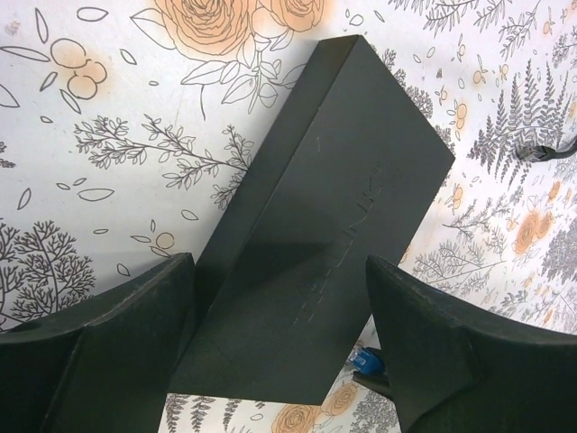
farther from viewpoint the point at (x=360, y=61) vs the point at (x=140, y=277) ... the point at (x=360, y=61)
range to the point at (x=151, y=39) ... 12.0 centimeters
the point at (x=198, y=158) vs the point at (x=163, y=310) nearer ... the point at (x=163, y=310)
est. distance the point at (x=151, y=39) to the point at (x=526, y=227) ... 37.2 centimeters
